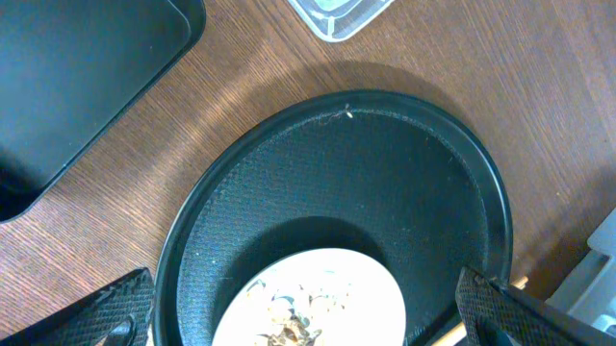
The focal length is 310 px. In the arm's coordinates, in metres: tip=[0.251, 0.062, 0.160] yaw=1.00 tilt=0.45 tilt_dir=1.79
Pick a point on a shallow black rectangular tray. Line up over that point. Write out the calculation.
Shallow black rectangular tray: at (78, 78)
Going straight down, the gripper lands at: (240, 185)
Offset right in the picture ~ -0.107 m
Offset up in the picture ~ 0.079 m
Picture right, in the arm's axes = (cos(yaw), sin(yaw)) = (cos(1.00), sin(1.00)) = (0.540, 0.841)
Picture up, in the arm's axes = (-sin(yaw), cos(yaw)) = (-0.841, 0.540)
Move = offset right * picture right + offset up * picture up = -0.107 * (0.540, 0.841) + 0.079 * (-0.841, 0.540) = (-0.124, -0.047) m
New position = tip + move = (0.251, 0.062) + (-0.124, -0.047) = (0.127, 0.015) m
Length of the move = sqrt((-0.124)**2 + (-0.047)**2) = 0.133 m
Lined up before the move (within 0.02 m)? 0.133 >= 0.02, so no
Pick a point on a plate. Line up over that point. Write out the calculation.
Plate: at (318, 298)
Going straight down, the gripper lands at: (240, 185)
Offset right in the picture ~ 0.068 m
Offset up in the picture ~ -0.108 m
Picture right, in the arm's axes = (cos(yaw), sin(yaw)) = (cos(1.00), sin(1.00)) = (0.540, 0.841)
Picture up, in the arm's axes = (-sin(yaw), cos(yaw)) = (-0.841, 0.540)
Move = offset right * picture right + offset up * picture up = 0.068 * (0.540, 0.841) + (-0.108) * (-0.841, 0.540) = (0.128, -0.001) m
New position = tip + move = (0.251, 0.062) + (0.128, -0.001) = (0.379, 0.061) m
Length of the move = sqrt(0.128**2 + (-0.001)**2) = 0.128 m
Lined up before the move (within 0.02 m)? 0.128 >= 0.02, so no
